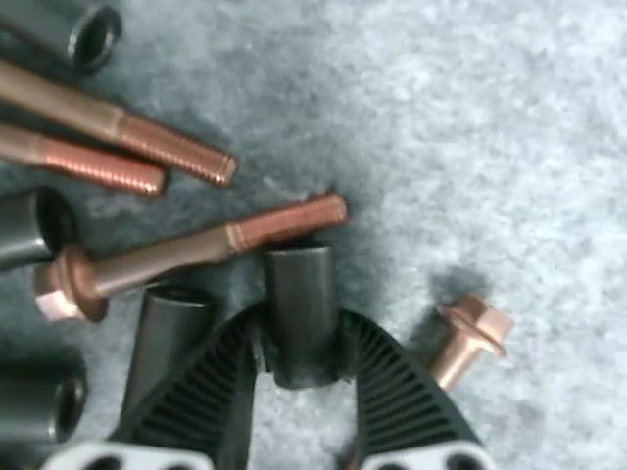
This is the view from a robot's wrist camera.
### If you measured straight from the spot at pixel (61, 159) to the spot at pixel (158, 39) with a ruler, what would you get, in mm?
approximately 35 millimetres

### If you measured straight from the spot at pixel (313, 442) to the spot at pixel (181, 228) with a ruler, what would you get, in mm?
approximately 65 millimetres

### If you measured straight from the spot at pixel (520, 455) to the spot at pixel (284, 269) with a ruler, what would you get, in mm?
approximately 83 millimetres

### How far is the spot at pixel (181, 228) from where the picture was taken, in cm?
approximately 10.7 centimetres

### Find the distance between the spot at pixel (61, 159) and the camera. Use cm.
approximately 9.7 centimetres

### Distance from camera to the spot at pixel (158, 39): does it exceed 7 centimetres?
yes

